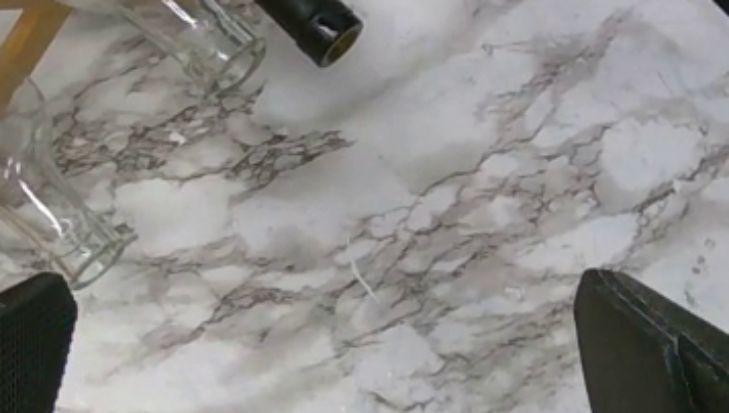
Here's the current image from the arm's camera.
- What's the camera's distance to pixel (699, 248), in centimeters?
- Roughly 49.1 centimeters from the viewpoint.
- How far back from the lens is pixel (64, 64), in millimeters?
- I'd say 463 millimeters.
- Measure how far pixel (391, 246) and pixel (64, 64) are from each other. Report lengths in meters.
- Best guess: 0.196 meters.
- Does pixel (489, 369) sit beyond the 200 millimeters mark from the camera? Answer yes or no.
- Yes
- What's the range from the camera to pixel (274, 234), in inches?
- It's about 17.8 inches away.
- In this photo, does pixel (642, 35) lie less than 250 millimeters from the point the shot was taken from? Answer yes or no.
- No
